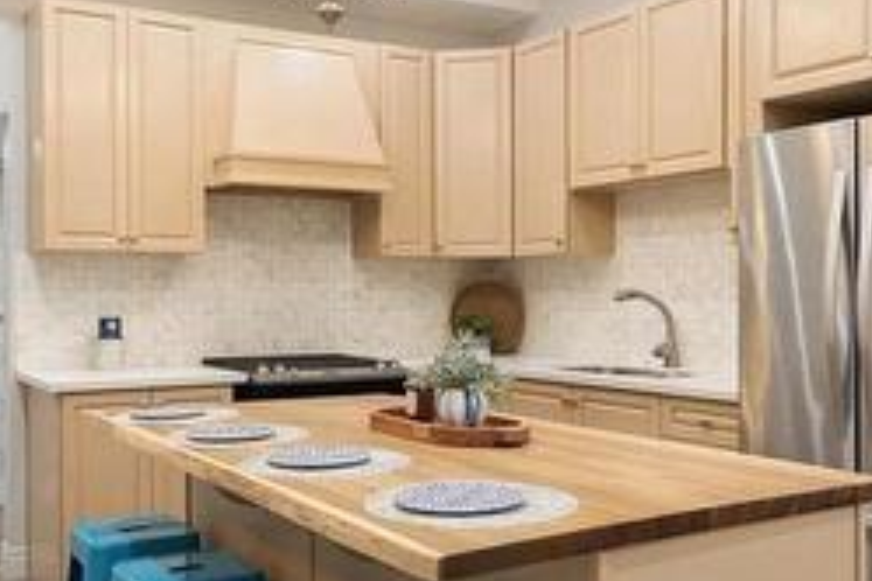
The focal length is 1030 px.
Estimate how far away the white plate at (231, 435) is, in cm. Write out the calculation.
Opposite edges: (185, 434), (277, 434)
Real size ≈ 21.7 cm
Apparent size = 277 − 185 = 92 px
Distance = focal length × real size ÷ apparent size = 1030 × 21.7 ÷ 92 = 242.9 cm
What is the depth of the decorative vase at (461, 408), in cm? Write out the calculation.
Opposite edges: (434, 406), (489, 406)
Real size ≈ 13.0 cm
Apparent size = 489 − 434 = 55 px
Distance = focal length × real size ÷ apparent size = 1030 × 13.0 ÷ 55 = 243.5 cm
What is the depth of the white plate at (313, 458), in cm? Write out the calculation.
Opposite edges: (266, 458), (373, 458)
Real size ≈ 22.0 cm
Apparent size = 373 − 266 = 107 px
Distance = focal length × real size ÷ apparent size = 1030 × 22.0 ÷ 107 = 211.8 cm
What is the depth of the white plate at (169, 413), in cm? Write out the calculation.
Opposite edges: (128, 417), (211, 410)
Real size ≈ 22.7 cm
Apparent size = √((211 − 128)² + (417 − 410)²) = 83 px
Distance = focal length × real size ÷ apparent size = 1030 × 22.7 ÷ 83 = 281.7 cm
